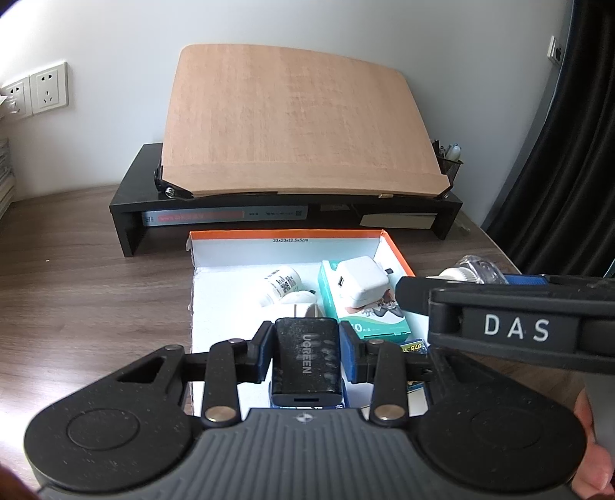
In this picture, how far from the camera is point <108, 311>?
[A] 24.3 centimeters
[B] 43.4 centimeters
A
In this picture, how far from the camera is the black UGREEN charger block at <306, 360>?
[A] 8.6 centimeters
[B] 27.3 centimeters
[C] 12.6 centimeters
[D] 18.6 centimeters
C
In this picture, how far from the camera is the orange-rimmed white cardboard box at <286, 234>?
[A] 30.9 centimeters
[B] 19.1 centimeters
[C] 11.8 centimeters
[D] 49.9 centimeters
A
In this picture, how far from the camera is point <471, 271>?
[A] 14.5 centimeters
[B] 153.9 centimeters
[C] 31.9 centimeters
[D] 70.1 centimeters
A
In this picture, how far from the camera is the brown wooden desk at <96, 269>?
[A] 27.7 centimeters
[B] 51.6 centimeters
A
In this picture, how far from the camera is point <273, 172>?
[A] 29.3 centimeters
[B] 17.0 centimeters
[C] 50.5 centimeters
A
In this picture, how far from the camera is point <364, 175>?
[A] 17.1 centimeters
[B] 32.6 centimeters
B
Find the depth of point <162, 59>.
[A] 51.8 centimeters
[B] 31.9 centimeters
B
